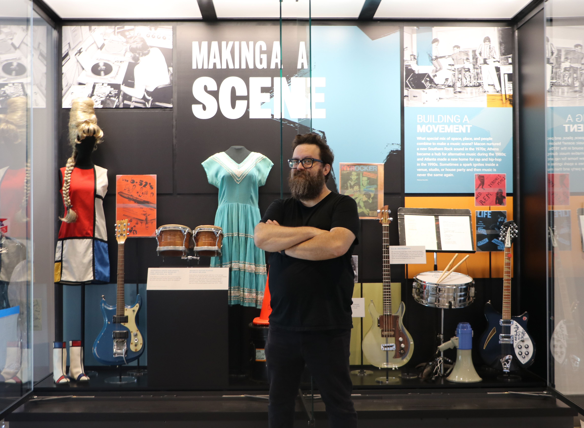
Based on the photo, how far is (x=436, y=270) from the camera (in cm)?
384

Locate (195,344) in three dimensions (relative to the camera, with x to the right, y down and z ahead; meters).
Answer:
(-0.76, 1.02, 3.41)

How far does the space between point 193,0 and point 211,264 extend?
225cm

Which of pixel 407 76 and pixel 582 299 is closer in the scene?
pixel 582 299

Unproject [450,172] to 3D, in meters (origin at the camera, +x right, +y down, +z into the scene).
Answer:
(1.45, -0.38, 3.99)

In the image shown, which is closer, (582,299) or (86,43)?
(582,299)

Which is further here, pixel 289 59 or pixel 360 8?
pixel 360 8

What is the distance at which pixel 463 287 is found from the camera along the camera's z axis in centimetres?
340

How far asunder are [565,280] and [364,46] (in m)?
2.56

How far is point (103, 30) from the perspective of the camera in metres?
3.99

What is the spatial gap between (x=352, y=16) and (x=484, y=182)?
192 centimetres

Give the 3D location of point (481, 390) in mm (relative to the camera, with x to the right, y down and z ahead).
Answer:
(1482, 1376, 3410)

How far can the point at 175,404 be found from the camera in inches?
124

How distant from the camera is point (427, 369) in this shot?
354 cm

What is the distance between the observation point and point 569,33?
323 centimetres

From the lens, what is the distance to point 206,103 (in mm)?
4012

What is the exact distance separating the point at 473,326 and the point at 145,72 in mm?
3763

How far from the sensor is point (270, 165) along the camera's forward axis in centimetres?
396

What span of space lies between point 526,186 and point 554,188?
0.49m

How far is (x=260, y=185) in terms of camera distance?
12.9 feet

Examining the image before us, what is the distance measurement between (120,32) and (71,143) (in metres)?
1.11
